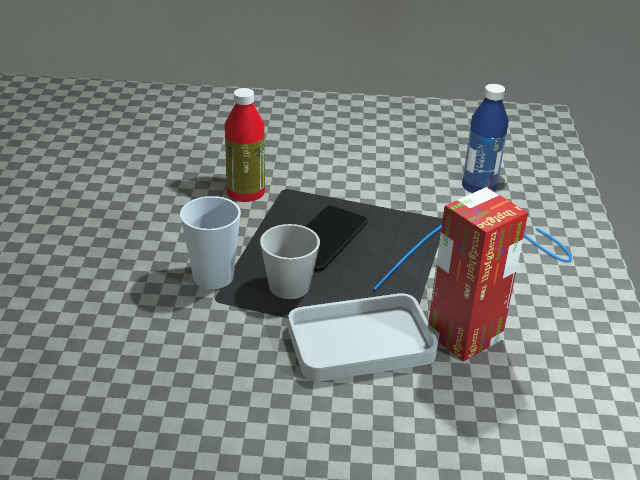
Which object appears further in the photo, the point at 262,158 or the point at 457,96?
the point at 457,96

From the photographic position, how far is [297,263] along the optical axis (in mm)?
1169

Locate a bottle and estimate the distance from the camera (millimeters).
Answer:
(245, 149), 1352 millimeters

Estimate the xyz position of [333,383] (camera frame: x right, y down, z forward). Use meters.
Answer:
(0.017, 0.176, 1.089)

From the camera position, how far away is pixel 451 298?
1102 mm

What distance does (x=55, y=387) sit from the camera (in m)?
1.07

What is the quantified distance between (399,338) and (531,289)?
0.740ft

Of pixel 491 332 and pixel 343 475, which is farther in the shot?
pixel 491 332

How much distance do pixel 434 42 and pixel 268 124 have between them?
2.35 m

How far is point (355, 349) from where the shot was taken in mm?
1135

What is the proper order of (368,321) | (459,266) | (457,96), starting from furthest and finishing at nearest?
(457,96) → (368,321) → (459,266)

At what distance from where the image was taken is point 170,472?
0.97 meters

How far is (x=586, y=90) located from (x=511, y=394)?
2639 mm

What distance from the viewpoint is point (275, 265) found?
1.18m

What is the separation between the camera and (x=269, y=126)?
1610 millimetres

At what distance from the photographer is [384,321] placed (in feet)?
3.88

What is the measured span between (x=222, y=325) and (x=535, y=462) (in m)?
0.43

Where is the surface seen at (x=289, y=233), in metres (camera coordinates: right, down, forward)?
(-0.042, -0.009, 1.229)

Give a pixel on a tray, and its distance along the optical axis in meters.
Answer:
(361,337), 1.154 meters
